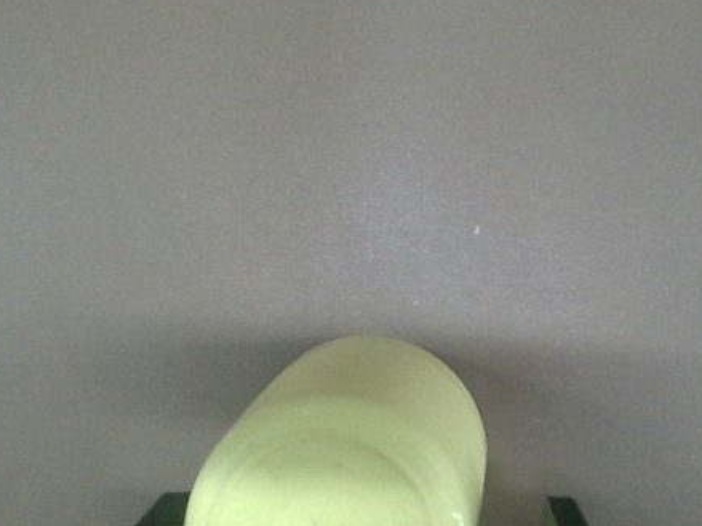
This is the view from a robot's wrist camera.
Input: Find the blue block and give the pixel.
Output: not in frame
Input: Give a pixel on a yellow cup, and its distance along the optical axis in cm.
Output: 338,520, 11.2 cm
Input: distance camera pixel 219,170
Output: roughly 21.2 cm
